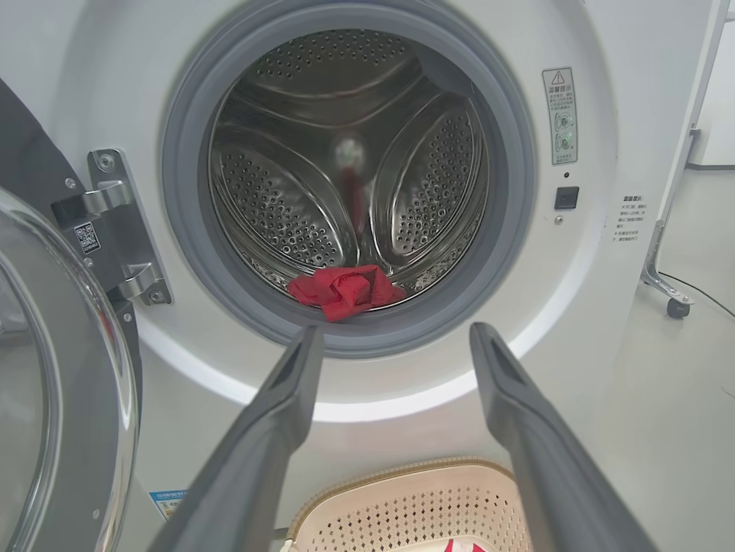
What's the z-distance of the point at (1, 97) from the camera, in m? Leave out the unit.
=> 0.21
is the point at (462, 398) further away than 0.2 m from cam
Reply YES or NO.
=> YES
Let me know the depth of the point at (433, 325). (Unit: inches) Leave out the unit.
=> 16
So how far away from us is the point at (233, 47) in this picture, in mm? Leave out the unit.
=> 274
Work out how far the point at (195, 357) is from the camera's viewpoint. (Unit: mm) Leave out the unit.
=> 383
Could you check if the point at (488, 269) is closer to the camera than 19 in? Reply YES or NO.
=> YES
